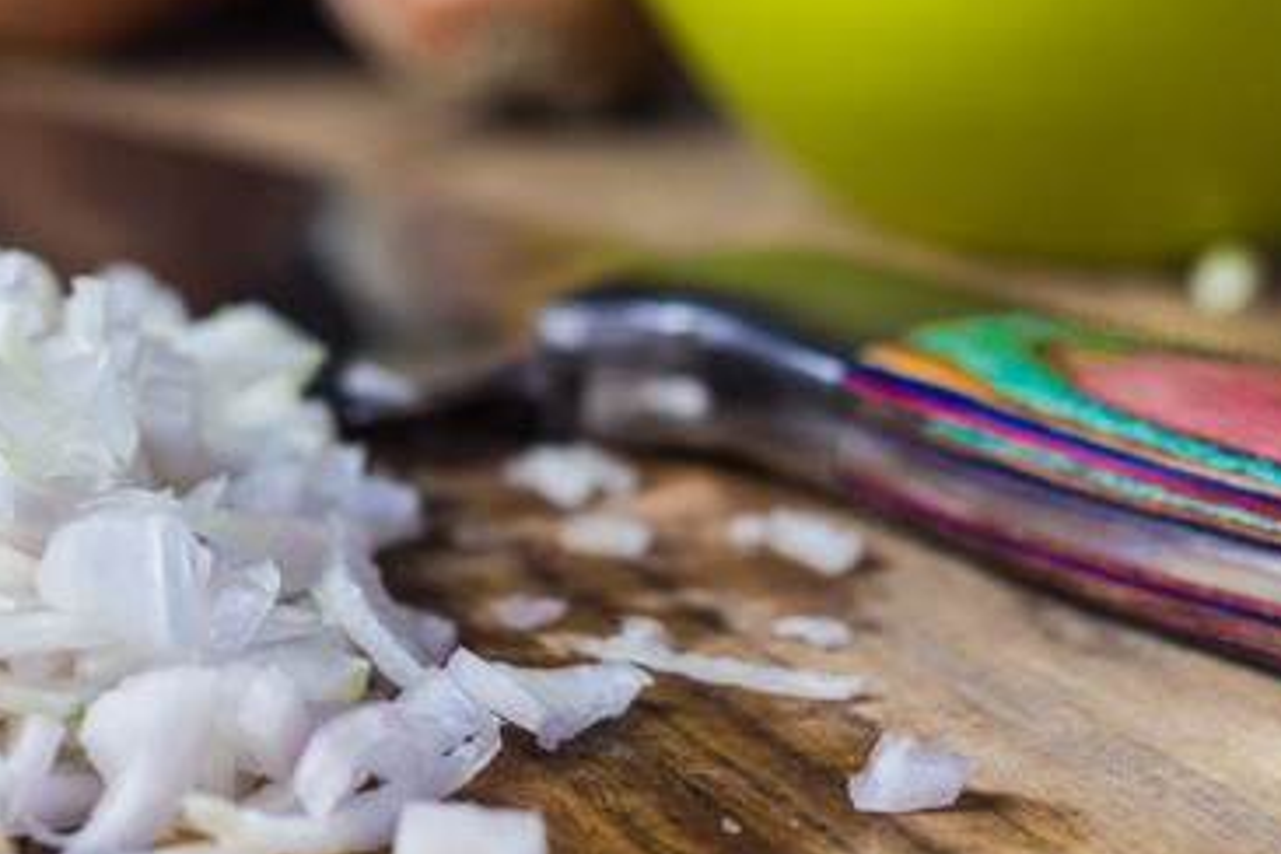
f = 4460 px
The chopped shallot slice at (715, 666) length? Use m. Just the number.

0.019

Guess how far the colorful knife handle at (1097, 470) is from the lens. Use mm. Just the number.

294

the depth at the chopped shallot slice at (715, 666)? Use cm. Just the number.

29.3

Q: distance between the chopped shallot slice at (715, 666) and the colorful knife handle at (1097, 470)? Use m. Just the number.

0.028

